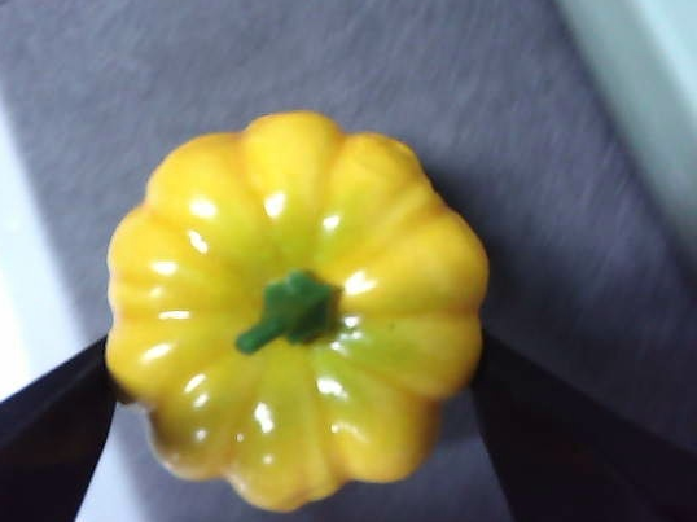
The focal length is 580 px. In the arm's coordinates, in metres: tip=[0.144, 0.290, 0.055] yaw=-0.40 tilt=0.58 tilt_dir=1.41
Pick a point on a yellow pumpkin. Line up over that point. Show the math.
Yellow pumpkin: pixel (296, 293)
Spot straight below the gripper: (297, 353)
Offset right in the image ≈ 0.004 m
Offset up in the image ≈ 0.010 m
Image right, in the arm's axes = (cos(yaw), sin(yaw)) = (cos(-0.40), sin(-0.40)) = (0.921, -0.389)
Image up, in the arm's axes = (-sin(yaw), cos(yaw)) = (0.389, 0.921)
Move = offset right × image right + offset up × image up = 0.004 × (0.921, -0.389) + 0.010 × (0.389, 0.921) = (0.008, 0.008) m
Target = tip + move = (0.144, 0.290) + (0.008, 0.008) = (0.152, 0.298) m
Length of the move = √(0.008² + 0.008²) = 0.011 m
Lined up before moving (within 0.02 m)? 0.011 < 0.02, so yes
